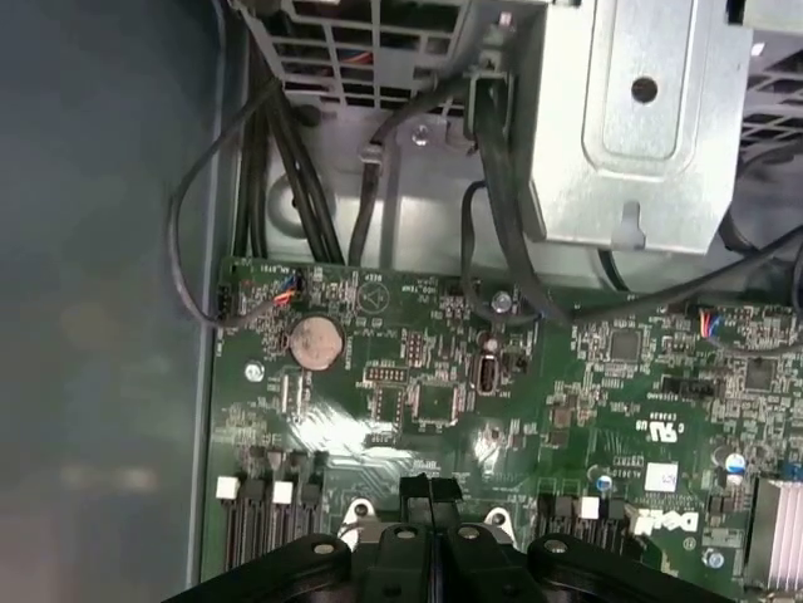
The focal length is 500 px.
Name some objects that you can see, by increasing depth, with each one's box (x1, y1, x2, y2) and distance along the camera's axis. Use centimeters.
black cable: [473, 85, 570, 324], 12.6 cm
black cable: [348, 77, 467, 266], 17.7 cm
black cable: [460, 181, 540, 325], 19.2 cm
black memory slot: [225, 501, 238, 572], 19.7 cm
black memory slot: [240, 500, 256, 564], 19.8 cm
green circuit board: [202, 259, 803, 600], 19.9 cm
silver heat sink: [745, 480, 803, 593], 19.9 cm
silver metal bracket: [338, 497, 378, 550], 20.0 cm
black cable: [597, 249, 630, 291], 20.4 cm
silver metal bracket: [360, 143, 384, 167], 20.5 cm
silver metal bracket: [483, 508, 518, 548], 20.5 cm
black cable: [232, 123, 252, 258], 20.6 cm

